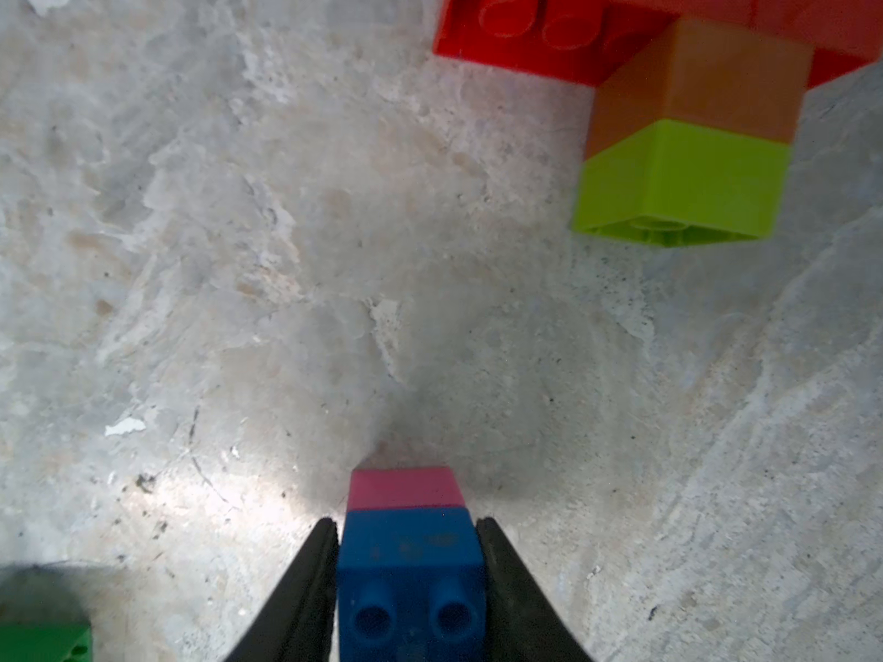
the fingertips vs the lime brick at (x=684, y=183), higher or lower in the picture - Lower
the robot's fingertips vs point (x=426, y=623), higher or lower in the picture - Higher
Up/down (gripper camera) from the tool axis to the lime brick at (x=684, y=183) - Up
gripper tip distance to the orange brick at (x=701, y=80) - 12.2 cm
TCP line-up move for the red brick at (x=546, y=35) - 3.6 cm right, 10.8 cm up
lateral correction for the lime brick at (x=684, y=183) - Right
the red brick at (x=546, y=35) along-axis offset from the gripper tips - 5.3 cm
